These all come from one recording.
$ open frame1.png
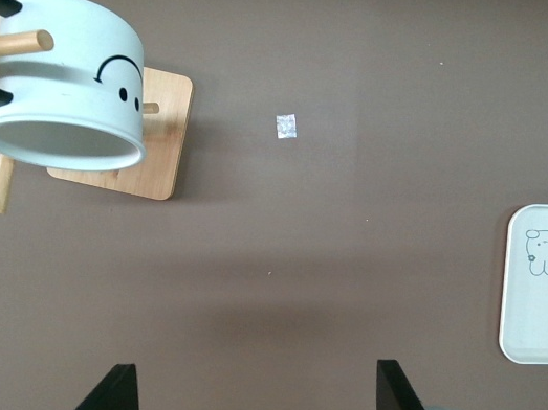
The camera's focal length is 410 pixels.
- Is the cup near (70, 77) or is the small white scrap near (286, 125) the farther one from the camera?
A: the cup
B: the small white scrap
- B
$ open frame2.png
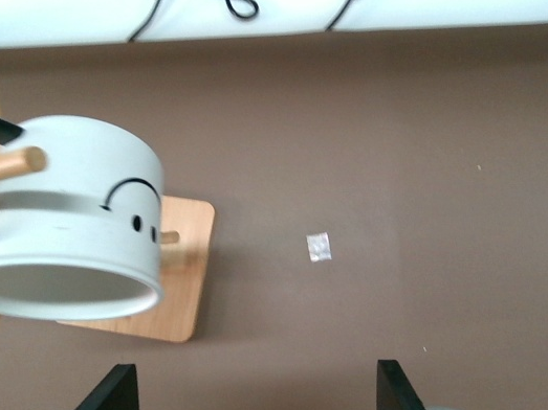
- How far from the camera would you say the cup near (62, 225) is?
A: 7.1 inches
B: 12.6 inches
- A
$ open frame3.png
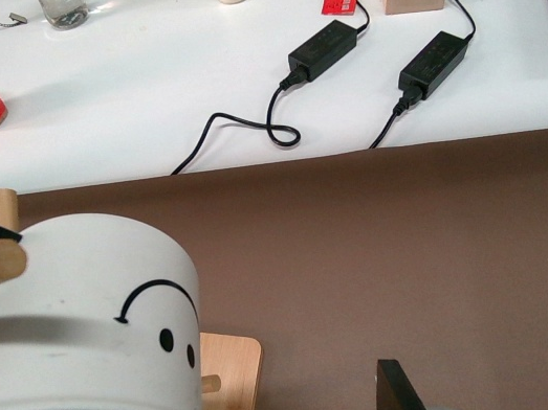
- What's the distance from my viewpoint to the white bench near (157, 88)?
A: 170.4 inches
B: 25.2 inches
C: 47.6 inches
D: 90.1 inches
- B
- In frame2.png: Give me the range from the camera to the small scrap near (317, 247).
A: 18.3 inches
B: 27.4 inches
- A
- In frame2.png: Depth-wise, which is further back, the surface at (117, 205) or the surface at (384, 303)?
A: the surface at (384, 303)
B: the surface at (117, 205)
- A
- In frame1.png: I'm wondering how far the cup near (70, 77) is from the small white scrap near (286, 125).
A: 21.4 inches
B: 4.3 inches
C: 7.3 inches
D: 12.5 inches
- D
